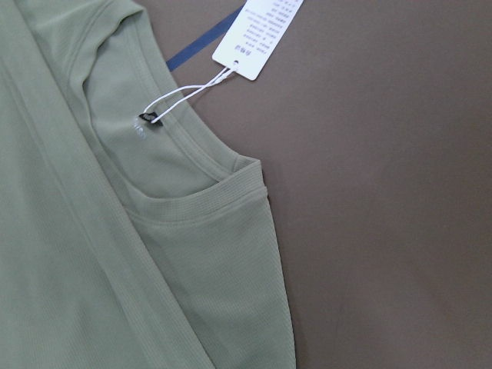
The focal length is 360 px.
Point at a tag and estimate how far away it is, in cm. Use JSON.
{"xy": [248, 44], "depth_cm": 27.2}
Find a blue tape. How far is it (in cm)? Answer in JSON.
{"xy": [223, 26], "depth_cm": 27.9}
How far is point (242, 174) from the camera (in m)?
0.263
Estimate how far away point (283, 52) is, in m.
0.267
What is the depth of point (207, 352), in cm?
25.2
